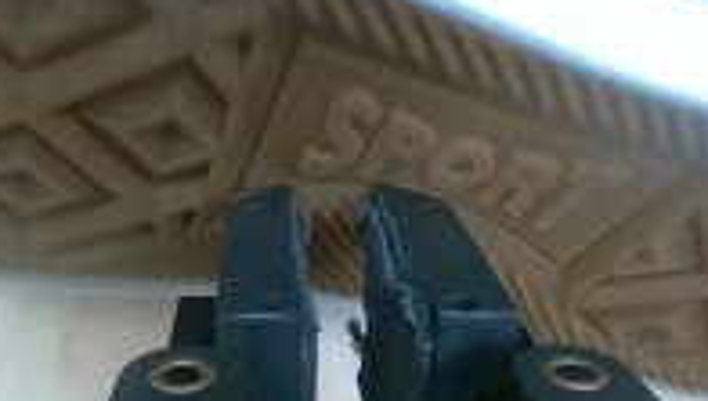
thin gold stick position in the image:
No thin gold stick visible
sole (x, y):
(63, 41)
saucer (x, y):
Not visible
